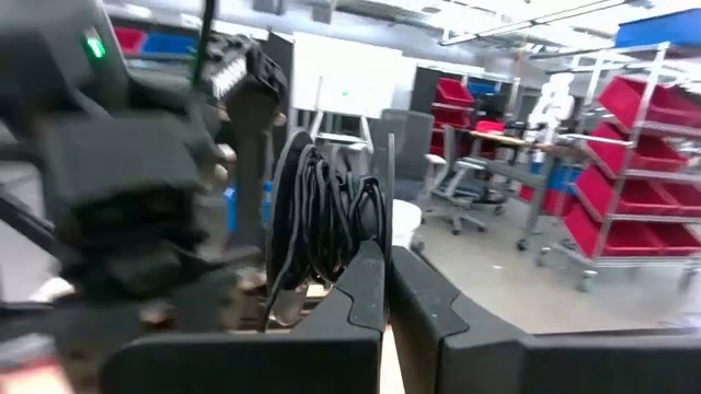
### Estimate depth: pixel (367,299). Use m.
0.07

### Ranking pixel (261,292) and pixel (477,118) by distance from the camera, which comes out farther?
pixel (477,118)

### pixel (328,261) further from lens than pixel (620,108)
Reply YES or NO.
NO

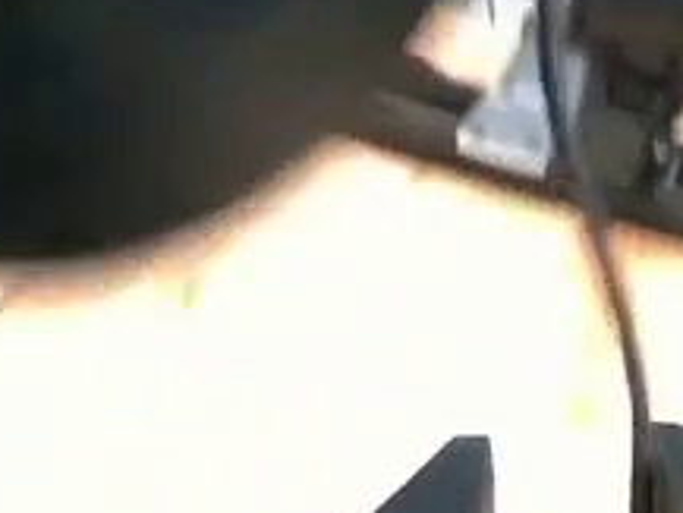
### Estimate depth: pixel (627,492). Use m.
0.40

### Ranking pixel (546,140) and pixel (555,347) by distance from the camera, which comes out farther?
pixel (546,140)

### pixel (165,275) further from lens than pixel (17,445)
Reply YES or NO.
YES

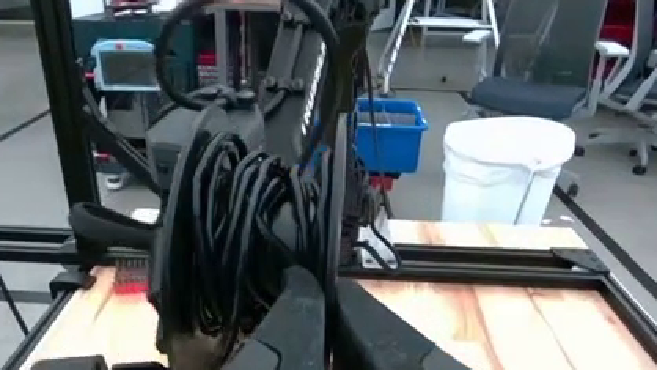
### Estimate depth: pixel (522,166). Use m.
1.74

### Ranking pixel (346,361) and pixel (197,221) by distance from the camera, which comes out farther?
pixel (197,221)

### pixel (222,24) further from lens than pixel (568,268)
Reply YES or NO.
YES

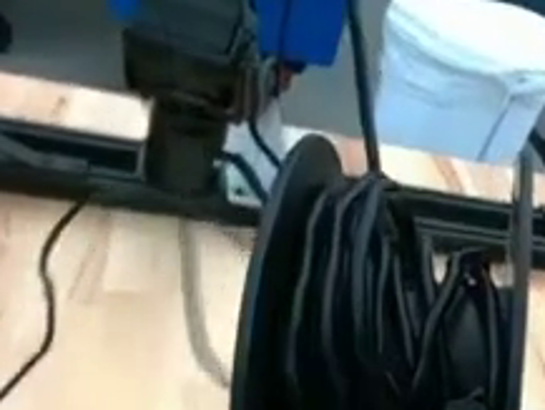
### Estimate depth: the spool at (335,355). Use m.
0.12

### Ranking pixel (169,240) and pixel (443,391) by distance from the camera, which comes out farther?
pixel (169,240)

### pixel (51,262) further from lens than pixel (435,179)
Reply YES or NO.
NO

